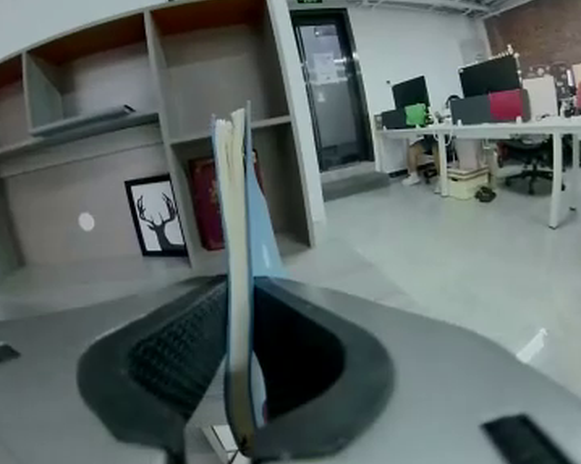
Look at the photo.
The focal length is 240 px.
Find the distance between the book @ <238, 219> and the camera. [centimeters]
approximately 10.6 centimeters
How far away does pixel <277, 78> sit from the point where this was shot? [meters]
approximately 0.439 meters
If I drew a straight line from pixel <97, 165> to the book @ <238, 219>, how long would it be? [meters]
approximately 0.601 meters
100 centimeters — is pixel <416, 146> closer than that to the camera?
nope
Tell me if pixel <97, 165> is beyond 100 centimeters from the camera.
nope
